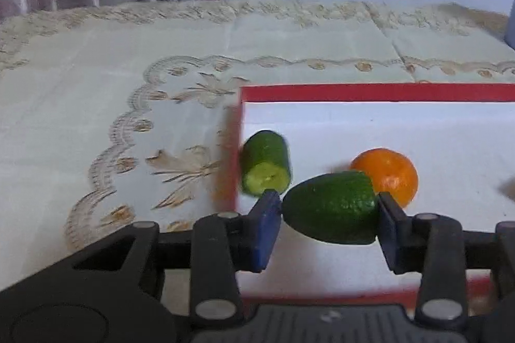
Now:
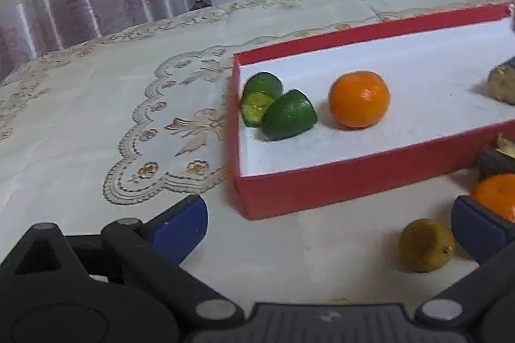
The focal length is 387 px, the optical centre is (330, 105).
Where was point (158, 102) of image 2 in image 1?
[143, 119]
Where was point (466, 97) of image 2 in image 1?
[493, 196]
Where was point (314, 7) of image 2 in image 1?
[333, 31]
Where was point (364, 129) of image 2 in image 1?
hidden
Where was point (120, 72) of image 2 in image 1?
[107, 62]
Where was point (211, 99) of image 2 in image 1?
[204, 132]
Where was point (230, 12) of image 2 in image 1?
[239, 14]
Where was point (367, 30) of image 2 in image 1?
[396, 88]
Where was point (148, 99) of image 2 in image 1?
[132, 111]
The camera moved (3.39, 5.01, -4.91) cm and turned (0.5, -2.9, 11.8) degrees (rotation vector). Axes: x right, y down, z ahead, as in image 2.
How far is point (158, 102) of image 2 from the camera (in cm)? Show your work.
Same point in image 1: (143, 119)
Lens distortion: too large to triangulate
Estimated depth ~ 36.8 cm
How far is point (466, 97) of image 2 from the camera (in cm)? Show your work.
Same point in image 1: (493, 196)
Lens distortion: too large to triangulate
Estimated depth ~ 30.5 cm
